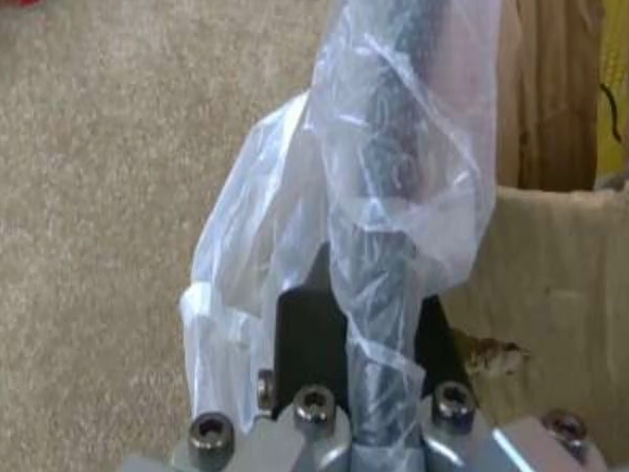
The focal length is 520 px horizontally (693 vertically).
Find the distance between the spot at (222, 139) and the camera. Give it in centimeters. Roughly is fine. 45 cm
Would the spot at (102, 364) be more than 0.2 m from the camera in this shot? yep
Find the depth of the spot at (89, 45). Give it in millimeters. 462 mm
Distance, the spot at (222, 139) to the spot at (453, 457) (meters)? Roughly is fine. 0.38 m
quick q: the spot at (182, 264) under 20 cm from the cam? nope
